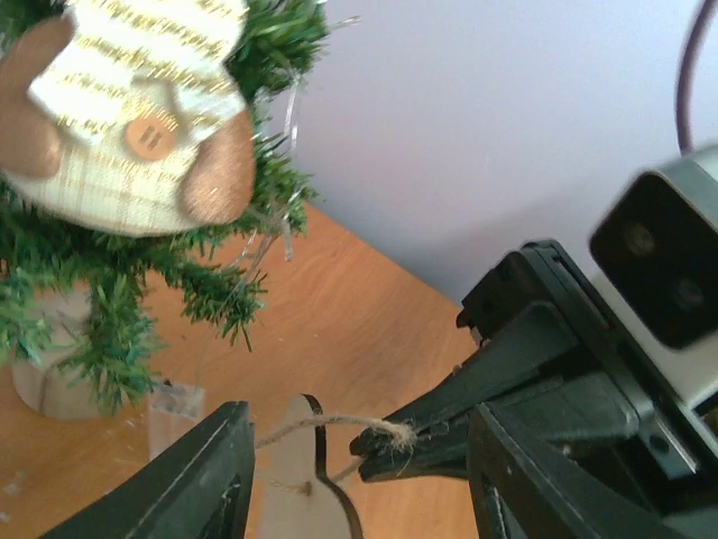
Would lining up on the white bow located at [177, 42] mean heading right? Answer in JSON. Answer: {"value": false}
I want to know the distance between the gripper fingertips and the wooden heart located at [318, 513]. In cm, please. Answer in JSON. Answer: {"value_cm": 6.3}
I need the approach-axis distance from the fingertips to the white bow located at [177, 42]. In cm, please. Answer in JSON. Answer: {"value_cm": 8.2}
